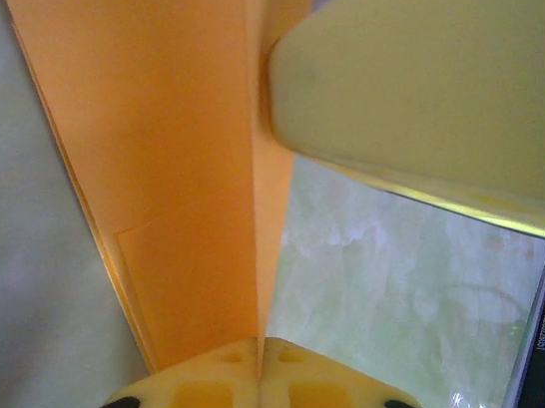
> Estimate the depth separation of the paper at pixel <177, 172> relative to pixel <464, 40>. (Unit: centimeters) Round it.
5
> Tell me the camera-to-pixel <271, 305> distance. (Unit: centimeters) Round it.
11
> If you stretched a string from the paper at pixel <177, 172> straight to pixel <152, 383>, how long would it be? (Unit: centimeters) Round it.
4
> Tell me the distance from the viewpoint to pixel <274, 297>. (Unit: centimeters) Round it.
11
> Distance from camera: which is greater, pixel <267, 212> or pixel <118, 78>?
pixel <267, 212>
